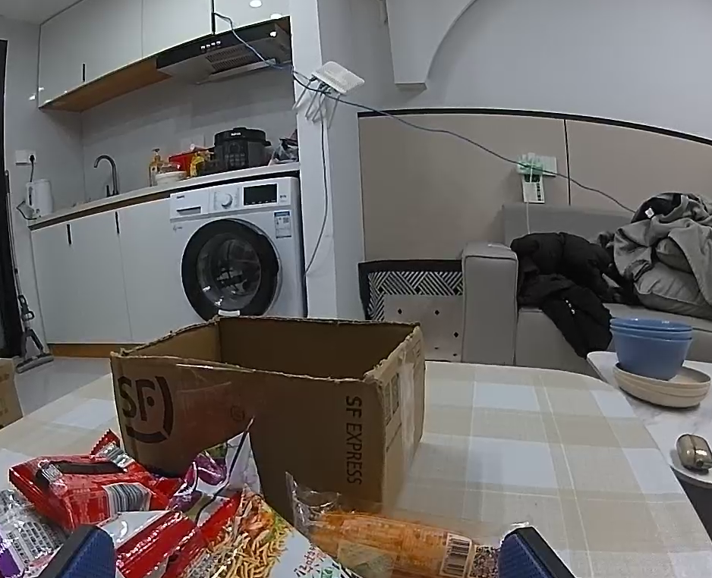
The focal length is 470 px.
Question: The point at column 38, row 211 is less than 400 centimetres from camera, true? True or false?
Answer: true

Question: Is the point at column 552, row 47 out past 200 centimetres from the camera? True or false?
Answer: true

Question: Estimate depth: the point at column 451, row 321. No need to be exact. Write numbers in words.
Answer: two hundred fifty-four centimetres

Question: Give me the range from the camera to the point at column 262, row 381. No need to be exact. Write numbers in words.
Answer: twenty-seven centimetres

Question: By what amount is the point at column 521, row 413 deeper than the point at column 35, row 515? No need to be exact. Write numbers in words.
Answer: thirty centimetres

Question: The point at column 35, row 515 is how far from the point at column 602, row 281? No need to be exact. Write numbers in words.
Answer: two hundred centimetres

